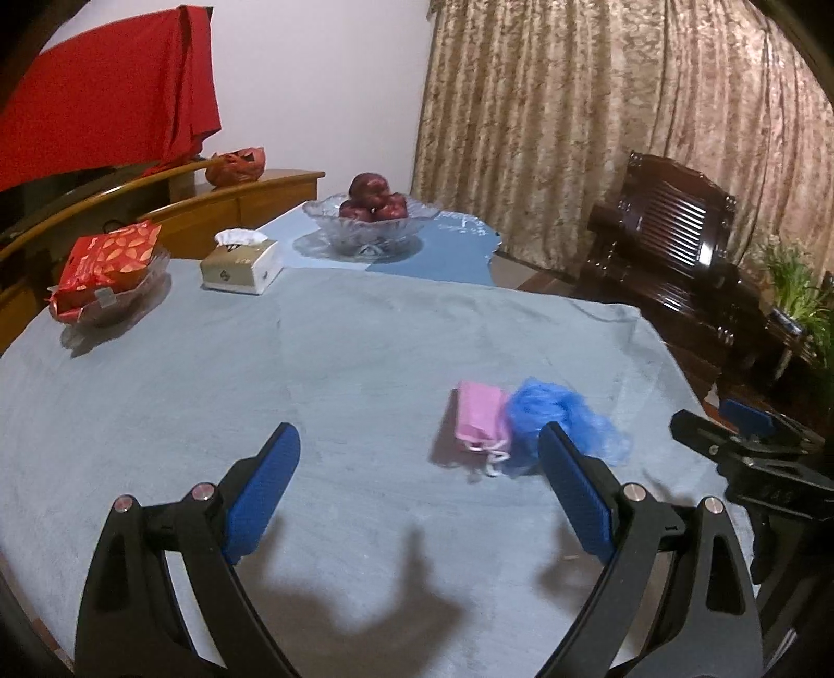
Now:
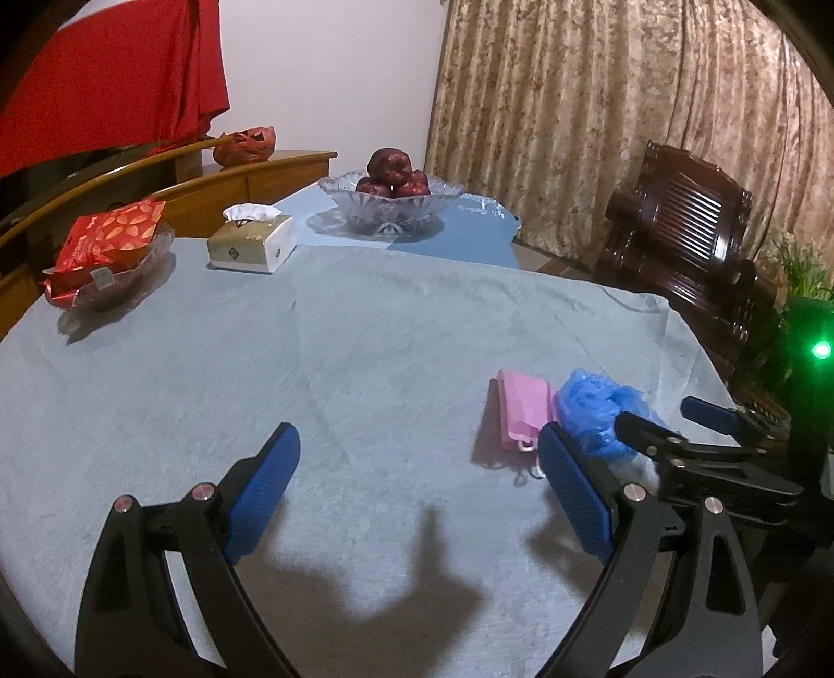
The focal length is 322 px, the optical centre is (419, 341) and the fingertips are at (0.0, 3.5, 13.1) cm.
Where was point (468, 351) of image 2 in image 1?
[435, 362]
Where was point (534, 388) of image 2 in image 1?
[489, 396]
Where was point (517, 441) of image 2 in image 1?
[464, 442]
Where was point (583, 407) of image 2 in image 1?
[527, 412]
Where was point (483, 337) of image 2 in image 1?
[450, 349]
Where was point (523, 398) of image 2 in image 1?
[473, 404]
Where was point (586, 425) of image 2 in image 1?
[529, 428]
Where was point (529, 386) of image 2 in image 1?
[484, 393]
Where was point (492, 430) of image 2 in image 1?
[450, 433]
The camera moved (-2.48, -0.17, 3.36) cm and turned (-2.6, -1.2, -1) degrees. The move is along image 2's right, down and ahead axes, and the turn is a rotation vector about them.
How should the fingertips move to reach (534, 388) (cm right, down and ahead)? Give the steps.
Same point in image 1: (489, 396)
Lens distortion: too large to triangulate
Depth by eye ~ 22.3 cm
Right of the camera ~ 8.4 cm
Down from the camera ~ 3.4 cm
From the fingertips = (right, down, depth) - fingertips = (8.4, 3.4, 22.3) - (0.0, 3.5, 13.1) = (8.4, -0.1, 9.2) cm
Would the fingertips close on that exact spot? no
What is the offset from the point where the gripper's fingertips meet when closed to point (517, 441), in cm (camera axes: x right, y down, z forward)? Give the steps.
Same point in image 1: (464, 442)
Lens distortion: too large to triangulate
Depth by eye ~ 20.8 cm
Right of the camera ~ 6.8 cm
Down from the camera ~ 6.9 cm
From the fingertips = (right, down, depth) - fingertips = (6.8, 6.9, 20.8) - (0.0, 3.5, 13.1) = (6.8, 3.4, 7.7) cm
Would the fingertips close on that exact spot? no
